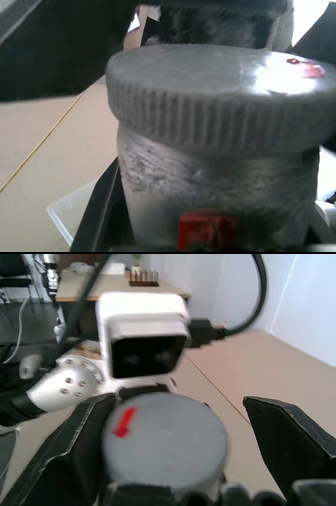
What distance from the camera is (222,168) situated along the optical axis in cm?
5.6

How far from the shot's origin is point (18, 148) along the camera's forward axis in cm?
38.1

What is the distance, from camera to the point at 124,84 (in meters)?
0.056

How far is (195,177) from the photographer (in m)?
0.057

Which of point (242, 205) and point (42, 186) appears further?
point (42, 186)

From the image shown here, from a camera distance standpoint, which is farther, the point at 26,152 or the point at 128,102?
the point at 26,152

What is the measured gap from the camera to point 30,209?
10.37 inches

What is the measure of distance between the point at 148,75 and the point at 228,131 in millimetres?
26

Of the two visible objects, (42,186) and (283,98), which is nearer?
(283,98)

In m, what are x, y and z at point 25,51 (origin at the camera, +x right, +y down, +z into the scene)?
(-0.053, -0.028, 0.076)

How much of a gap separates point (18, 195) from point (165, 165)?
0.321m

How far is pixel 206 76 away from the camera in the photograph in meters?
0.057

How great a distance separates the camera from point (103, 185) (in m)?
0.070

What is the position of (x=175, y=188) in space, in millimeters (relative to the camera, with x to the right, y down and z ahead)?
(2, 18, 59)

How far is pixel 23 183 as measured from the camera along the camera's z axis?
30.5cm

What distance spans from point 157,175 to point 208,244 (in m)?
0.024

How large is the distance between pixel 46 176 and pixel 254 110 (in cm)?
35.1

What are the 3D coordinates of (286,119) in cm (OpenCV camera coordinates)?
(2.9, -0.2, 5.1)

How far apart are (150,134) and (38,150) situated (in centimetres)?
40.2

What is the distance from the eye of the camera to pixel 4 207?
0.876 ft

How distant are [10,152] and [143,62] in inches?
16.48
